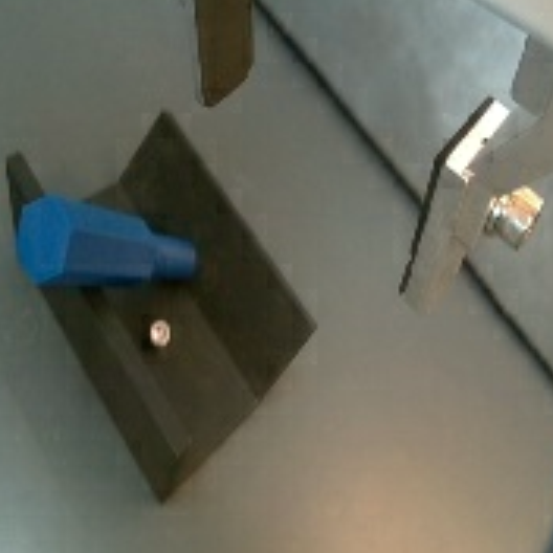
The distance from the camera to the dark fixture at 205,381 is 9.4 inches.
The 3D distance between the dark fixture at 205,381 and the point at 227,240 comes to 2.1 inches.
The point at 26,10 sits 12.4 inches from the camera.
